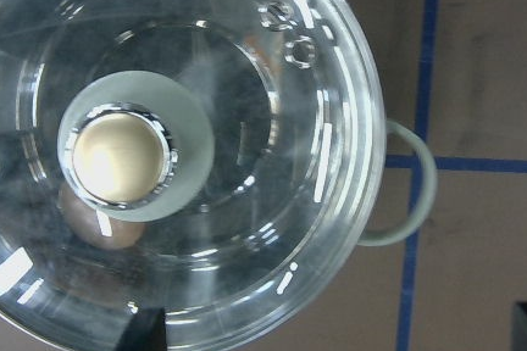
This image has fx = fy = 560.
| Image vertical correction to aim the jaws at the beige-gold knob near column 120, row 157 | up |
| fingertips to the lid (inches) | 4.3 |
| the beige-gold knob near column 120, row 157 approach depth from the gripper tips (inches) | 2.4 |
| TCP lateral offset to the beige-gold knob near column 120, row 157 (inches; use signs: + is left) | 3.1 |
